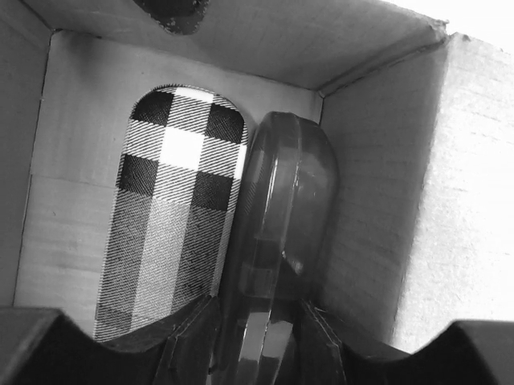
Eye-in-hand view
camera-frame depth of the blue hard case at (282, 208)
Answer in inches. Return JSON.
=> {"answer_in": 4.9}
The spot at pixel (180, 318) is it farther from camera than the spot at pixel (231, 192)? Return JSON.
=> {"answer": false}
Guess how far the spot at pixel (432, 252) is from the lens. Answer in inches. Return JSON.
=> {"answer_in": 3.8}
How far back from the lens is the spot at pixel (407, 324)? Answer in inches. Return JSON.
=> {"answer_in": 3.9}
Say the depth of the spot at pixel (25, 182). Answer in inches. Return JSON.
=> {"answer_in": 6.1}
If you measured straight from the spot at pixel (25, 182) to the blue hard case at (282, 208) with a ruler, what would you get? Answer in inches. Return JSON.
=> {"answer_in": 5.1}
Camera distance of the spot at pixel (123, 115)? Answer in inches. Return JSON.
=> {"answer_in": 6.3}
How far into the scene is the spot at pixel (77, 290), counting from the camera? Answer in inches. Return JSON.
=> {"answer_in": 6.7}
